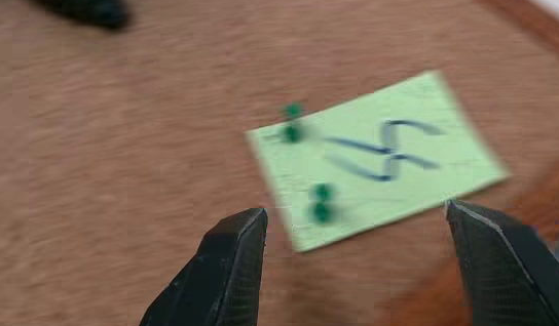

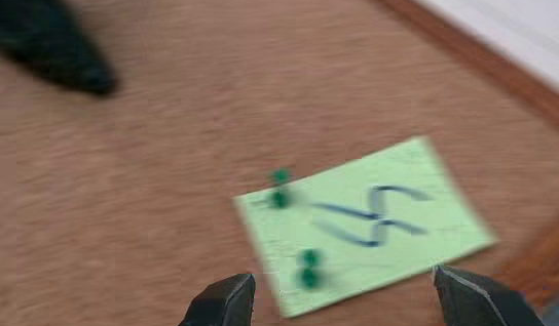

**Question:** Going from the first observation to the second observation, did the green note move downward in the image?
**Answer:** yes

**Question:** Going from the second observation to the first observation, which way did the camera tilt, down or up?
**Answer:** down

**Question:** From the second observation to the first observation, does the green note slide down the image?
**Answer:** no

